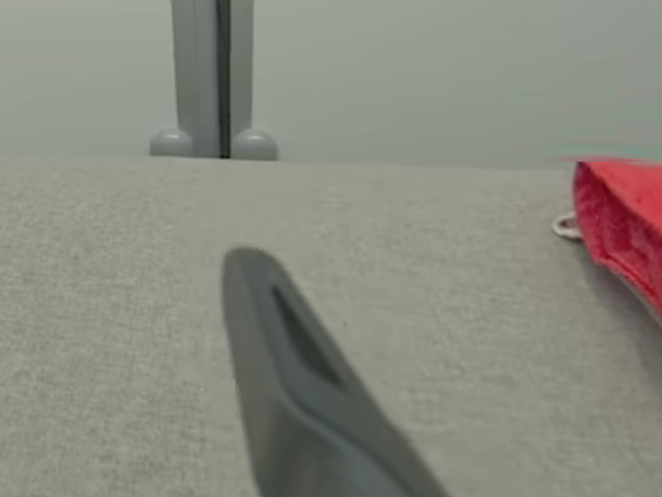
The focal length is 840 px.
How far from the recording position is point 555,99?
2.348ft

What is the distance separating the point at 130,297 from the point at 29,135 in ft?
1.566

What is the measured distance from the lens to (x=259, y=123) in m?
0.729

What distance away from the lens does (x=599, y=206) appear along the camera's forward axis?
360 millimetres

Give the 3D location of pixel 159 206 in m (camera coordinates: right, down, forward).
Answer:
(-0.078, -0.020, 0.382)

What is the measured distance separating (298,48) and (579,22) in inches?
7.89

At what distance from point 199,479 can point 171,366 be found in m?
0.049

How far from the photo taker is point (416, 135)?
73.5cm

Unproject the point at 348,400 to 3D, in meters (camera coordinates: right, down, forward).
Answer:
(0.001, 0.015, 0.086)

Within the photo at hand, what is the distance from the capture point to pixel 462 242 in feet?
1.218

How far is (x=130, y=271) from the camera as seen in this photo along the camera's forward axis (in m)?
0.329

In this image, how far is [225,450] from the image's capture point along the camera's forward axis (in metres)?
0.253

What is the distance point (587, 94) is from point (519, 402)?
0.476m

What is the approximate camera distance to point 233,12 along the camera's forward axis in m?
0.676

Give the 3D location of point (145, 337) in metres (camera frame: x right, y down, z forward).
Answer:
(-0.064, 0.032, 0.292)

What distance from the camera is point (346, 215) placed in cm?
38.7
